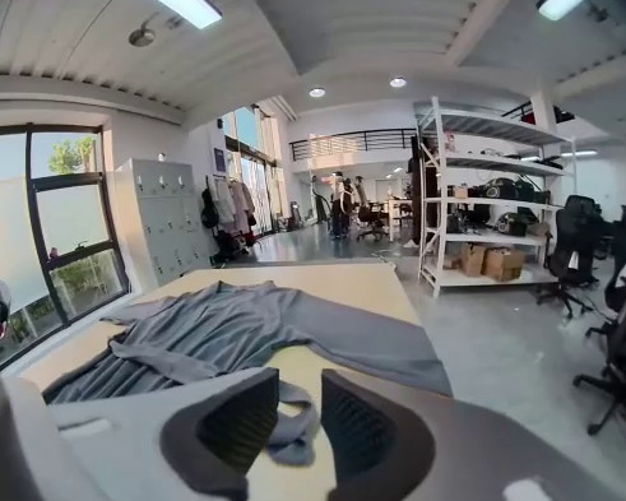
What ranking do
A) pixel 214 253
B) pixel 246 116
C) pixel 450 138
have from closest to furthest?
pixel 450 138 < pixel 214 253 < pixel 246 116

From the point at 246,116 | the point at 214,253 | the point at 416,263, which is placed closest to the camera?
the point at 416,263

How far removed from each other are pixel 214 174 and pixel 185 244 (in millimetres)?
1822

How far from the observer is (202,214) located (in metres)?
2.853

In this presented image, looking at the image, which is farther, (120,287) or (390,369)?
(120,287)

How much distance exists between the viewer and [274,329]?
35.8cm

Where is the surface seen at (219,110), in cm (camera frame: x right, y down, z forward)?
(-133.1, -214.3, 240.5)

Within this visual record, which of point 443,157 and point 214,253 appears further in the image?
point 214,253

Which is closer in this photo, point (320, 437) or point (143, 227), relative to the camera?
point (320, 437)

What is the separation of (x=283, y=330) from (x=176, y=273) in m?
2.216

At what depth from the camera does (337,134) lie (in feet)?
23.565

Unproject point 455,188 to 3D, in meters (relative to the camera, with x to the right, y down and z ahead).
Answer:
(1.356, -0.622, 1.611)

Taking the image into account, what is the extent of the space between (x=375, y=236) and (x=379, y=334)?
3.710 m

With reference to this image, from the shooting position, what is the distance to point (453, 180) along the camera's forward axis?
213.7 cm

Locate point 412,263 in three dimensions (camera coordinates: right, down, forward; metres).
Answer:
(1.307, 0.145, 2.399)

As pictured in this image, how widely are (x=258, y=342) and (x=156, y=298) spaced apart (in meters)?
0.598

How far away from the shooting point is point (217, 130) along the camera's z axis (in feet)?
11.061

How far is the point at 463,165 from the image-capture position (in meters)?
1.805

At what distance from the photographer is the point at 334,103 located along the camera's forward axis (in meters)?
6.655

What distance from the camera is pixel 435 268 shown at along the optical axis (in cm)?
214.2

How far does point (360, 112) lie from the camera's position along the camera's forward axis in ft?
22.349

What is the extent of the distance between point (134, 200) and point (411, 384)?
2442 mm

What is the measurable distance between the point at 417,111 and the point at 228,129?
6.955 meters
